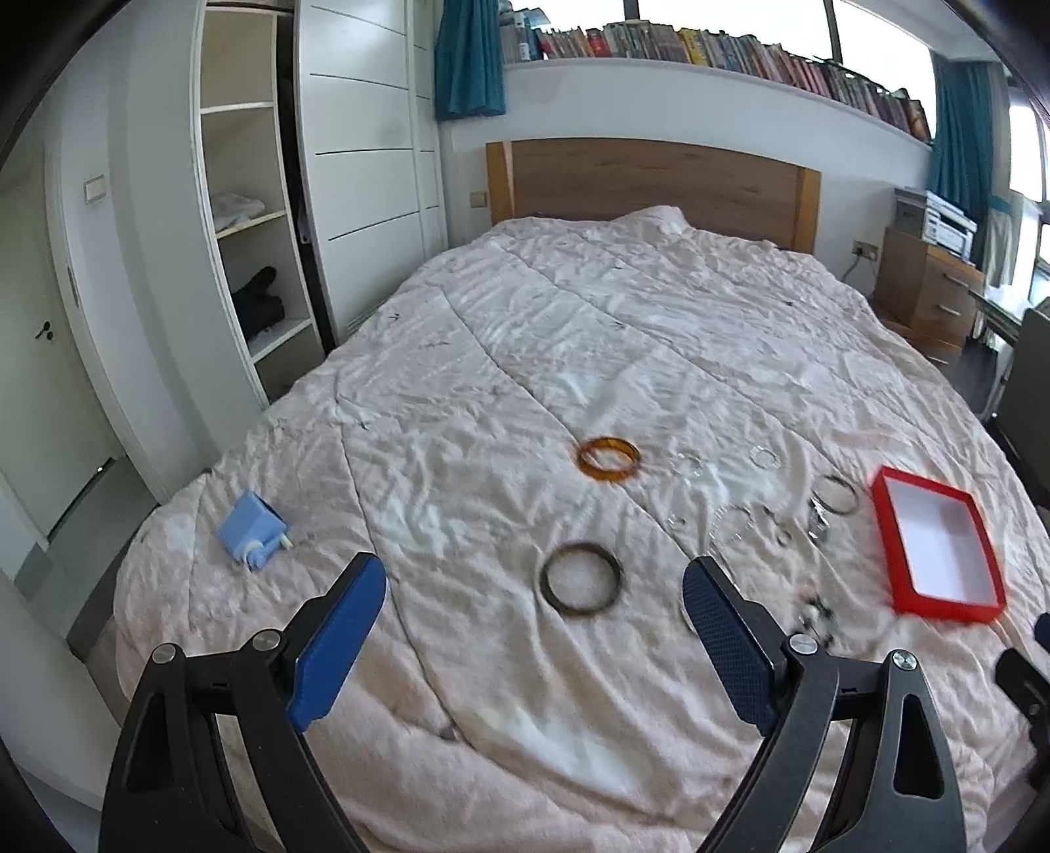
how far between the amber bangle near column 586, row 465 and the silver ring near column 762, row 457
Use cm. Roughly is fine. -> 23
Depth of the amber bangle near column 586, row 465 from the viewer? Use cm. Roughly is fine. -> 47
